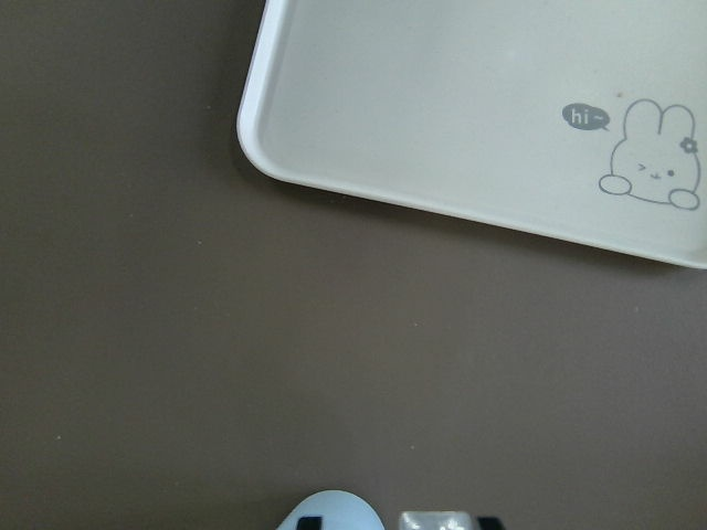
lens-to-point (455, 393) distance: 12 inches
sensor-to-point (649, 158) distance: 12 inches
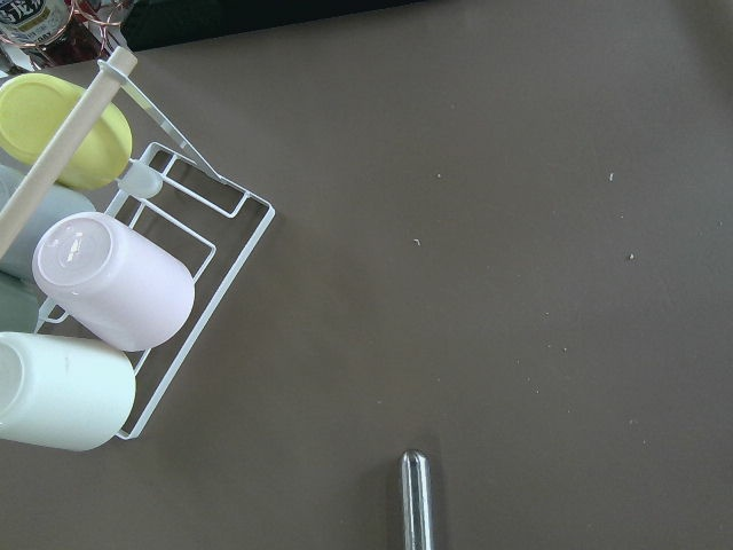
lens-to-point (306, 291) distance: 18 inches
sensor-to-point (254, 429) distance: 17 inches
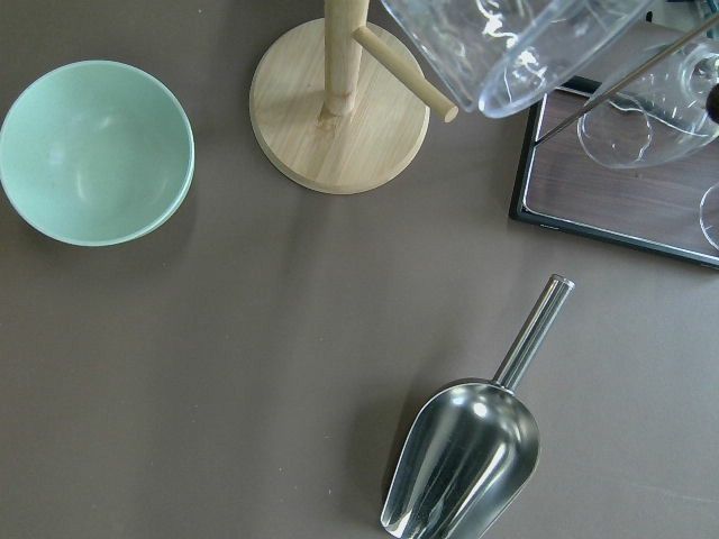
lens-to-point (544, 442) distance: 17 inches
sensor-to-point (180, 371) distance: 16 inches
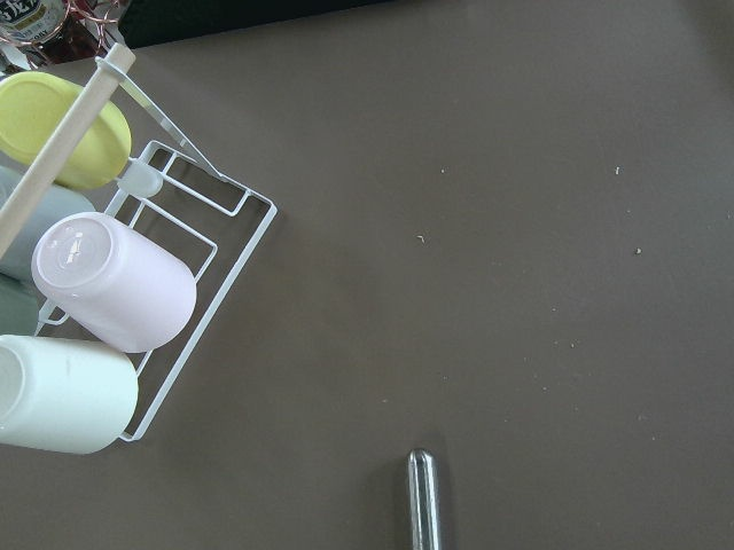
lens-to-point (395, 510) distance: 16 inches
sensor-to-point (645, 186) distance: 18 inches
